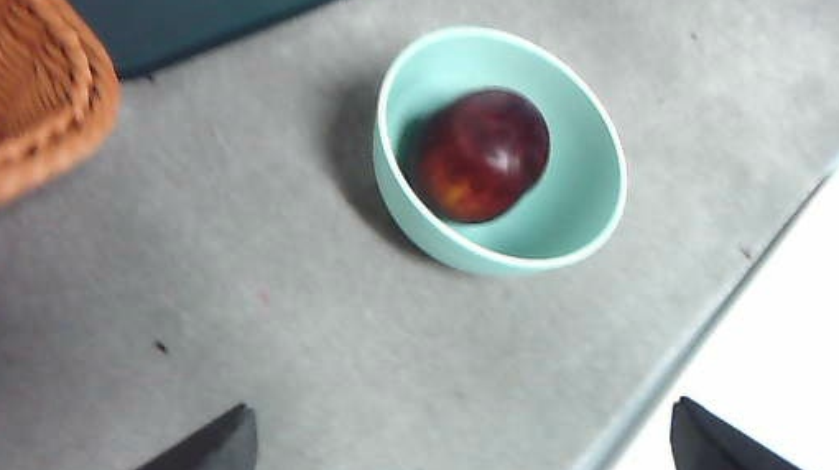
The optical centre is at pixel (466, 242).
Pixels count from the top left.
Estimate the position of the plum with respect to the gripper's fingertips: three numbers x, y, z in mm, camera axes x forward, y right, z down. (200, 7, -68)
